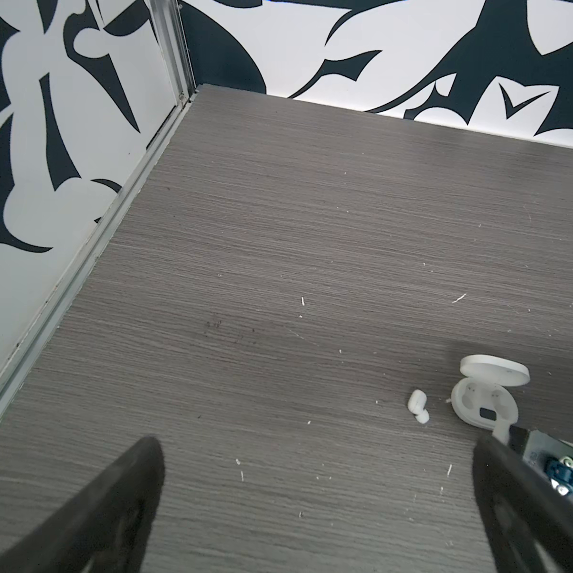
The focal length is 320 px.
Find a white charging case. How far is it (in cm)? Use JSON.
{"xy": [484, 404], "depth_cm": 30.3}
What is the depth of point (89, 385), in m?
0.30
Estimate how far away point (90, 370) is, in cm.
31.2
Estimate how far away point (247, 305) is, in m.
0.36
